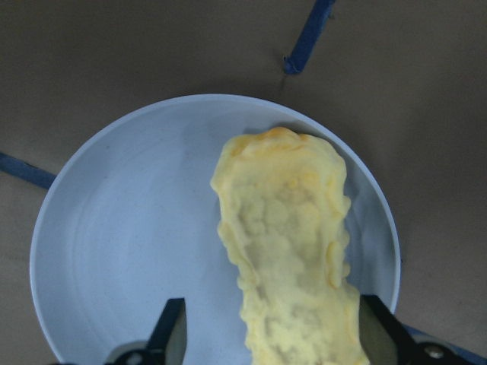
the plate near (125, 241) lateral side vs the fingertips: left
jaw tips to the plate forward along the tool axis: 2.0 in
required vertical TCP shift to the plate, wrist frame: 0.7 in up
